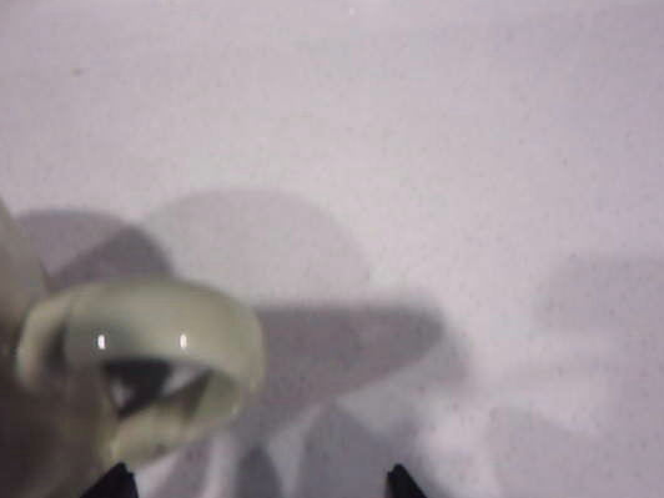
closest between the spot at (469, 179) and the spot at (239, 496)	the spot at (239, 496)
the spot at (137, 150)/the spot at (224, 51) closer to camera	the spot at (137, 150)
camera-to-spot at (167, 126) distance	233 mm
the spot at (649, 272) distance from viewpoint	192 mm
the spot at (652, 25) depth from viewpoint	280 mm
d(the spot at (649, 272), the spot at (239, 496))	149 mm
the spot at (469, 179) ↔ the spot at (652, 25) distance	144 mm
